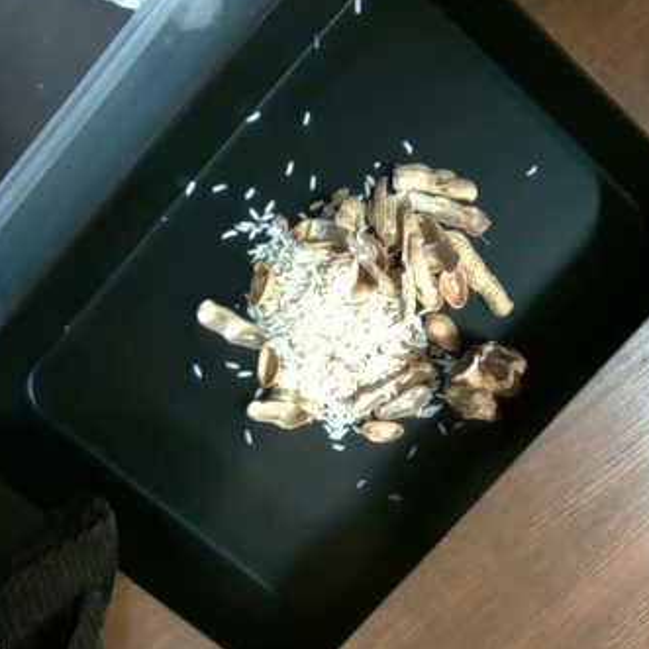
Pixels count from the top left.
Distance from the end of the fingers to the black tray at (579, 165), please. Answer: Roughly 0.225 meters.
